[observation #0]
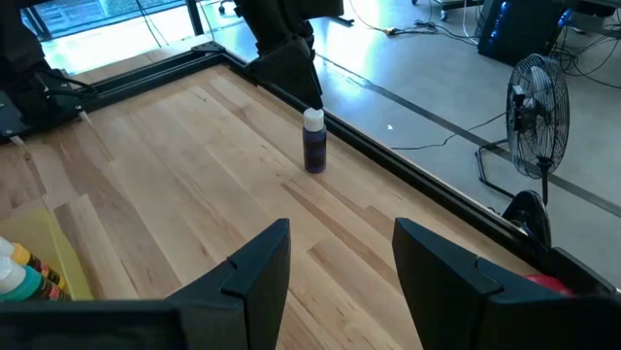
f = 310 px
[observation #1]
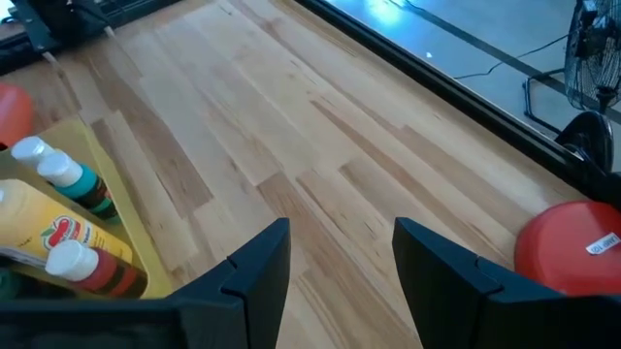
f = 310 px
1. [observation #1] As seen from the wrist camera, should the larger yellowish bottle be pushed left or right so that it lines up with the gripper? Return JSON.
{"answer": "right"}
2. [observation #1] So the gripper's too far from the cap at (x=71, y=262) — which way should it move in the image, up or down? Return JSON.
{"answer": "down"}
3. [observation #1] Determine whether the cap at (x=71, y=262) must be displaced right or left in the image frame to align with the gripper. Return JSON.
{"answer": "right"}
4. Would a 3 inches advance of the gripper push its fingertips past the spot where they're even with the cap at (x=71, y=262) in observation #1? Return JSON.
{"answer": false}
